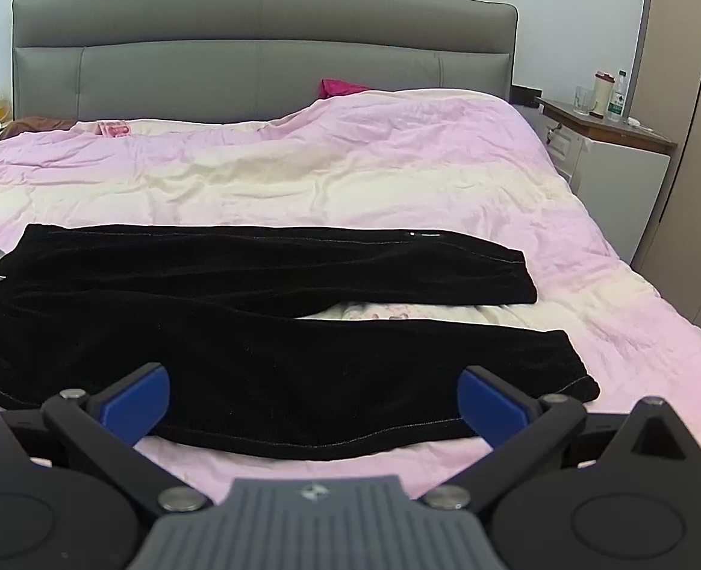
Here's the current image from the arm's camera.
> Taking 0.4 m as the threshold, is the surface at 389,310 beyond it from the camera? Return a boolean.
true
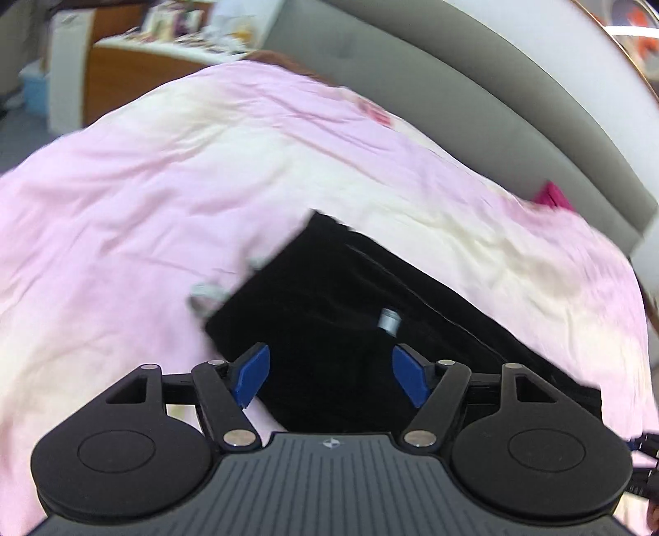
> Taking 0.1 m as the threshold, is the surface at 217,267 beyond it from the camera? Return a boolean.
true
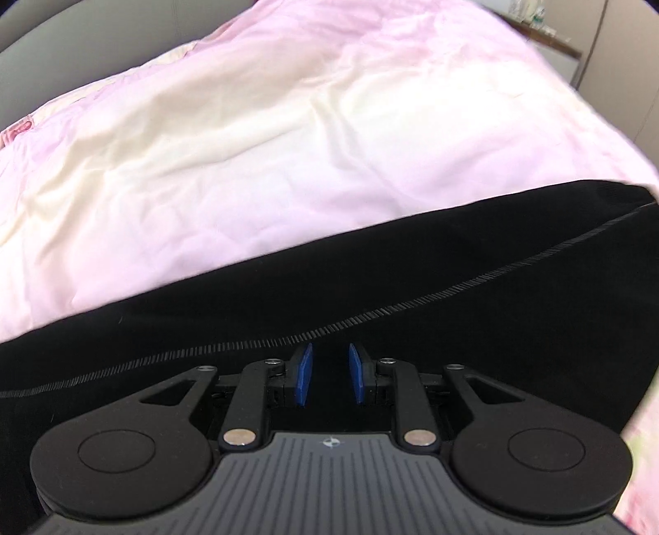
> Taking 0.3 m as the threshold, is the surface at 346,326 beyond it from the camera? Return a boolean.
false
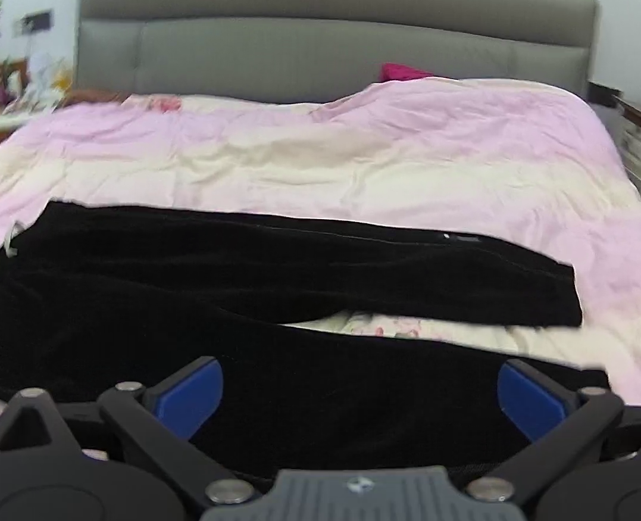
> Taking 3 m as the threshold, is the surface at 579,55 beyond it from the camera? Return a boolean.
false
